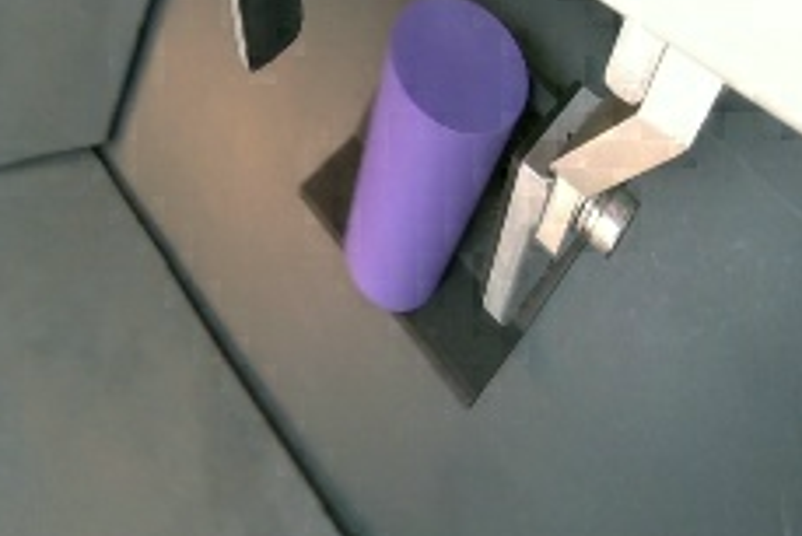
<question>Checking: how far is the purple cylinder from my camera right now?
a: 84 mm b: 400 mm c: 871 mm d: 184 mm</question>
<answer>d</answer>
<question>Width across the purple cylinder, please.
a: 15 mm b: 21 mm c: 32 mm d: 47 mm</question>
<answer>d</answer>
